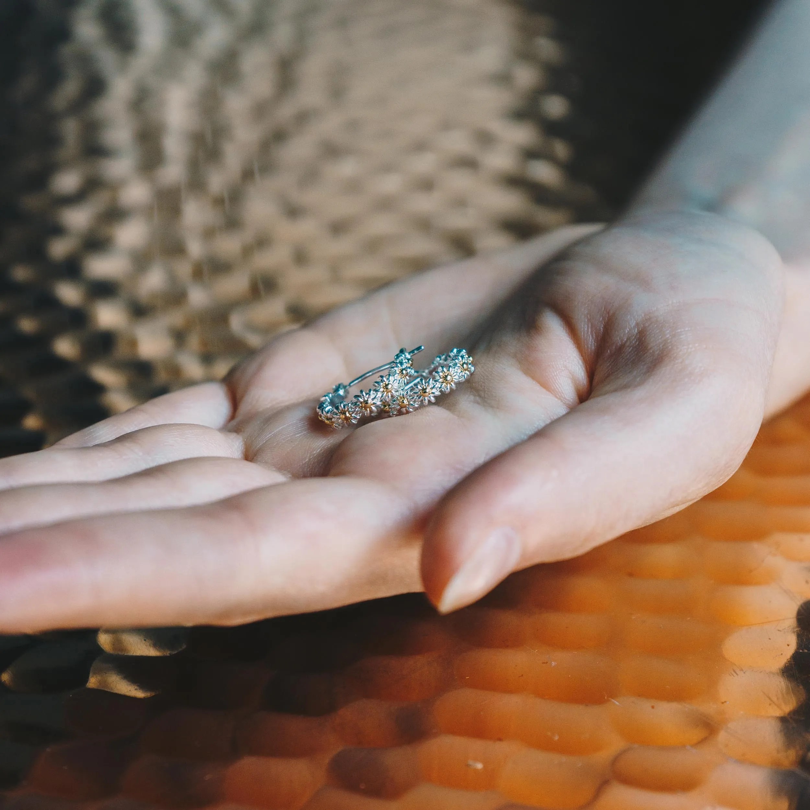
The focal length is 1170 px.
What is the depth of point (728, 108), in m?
0.196
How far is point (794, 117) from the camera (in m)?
0.185
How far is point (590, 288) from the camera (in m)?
0.137
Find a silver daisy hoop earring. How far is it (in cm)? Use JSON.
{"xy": [394, 388], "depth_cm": 14.8}
